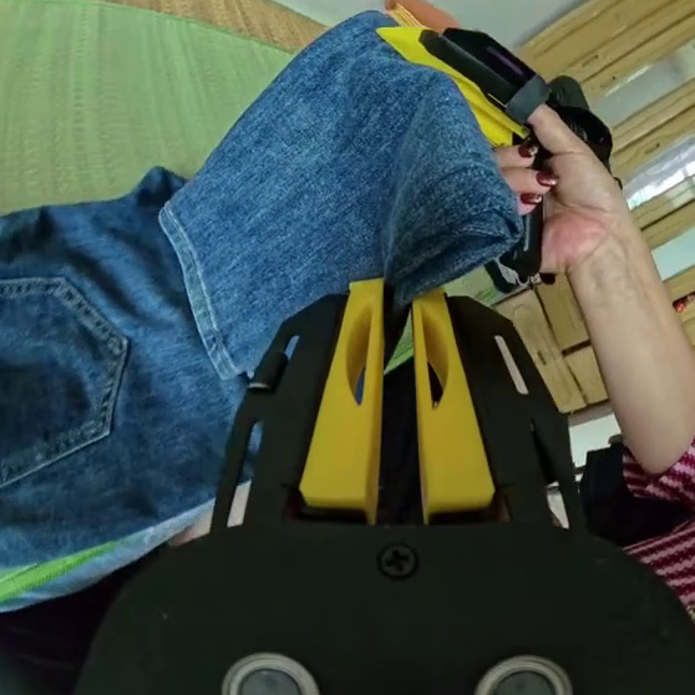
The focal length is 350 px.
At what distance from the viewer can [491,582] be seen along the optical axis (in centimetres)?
4.7

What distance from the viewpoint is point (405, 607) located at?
46mm

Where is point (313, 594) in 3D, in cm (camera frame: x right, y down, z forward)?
(-0.7, 4.0, 4.9)

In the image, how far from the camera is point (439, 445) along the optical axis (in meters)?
0.074

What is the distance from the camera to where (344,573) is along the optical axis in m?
0.051

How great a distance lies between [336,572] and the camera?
52mm

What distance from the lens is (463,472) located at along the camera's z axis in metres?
0.069

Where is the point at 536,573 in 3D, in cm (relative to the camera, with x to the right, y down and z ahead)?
(2.9, 3.8, 4.6)

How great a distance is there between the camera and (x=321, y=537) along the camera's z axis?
0.057 m

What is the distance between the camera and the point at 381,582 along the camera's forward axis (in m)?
0.050

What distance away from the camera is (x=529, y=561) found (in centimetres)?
4.7

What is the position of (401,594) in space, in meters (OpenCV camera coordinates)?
(0.007, 0.039, 0.048)
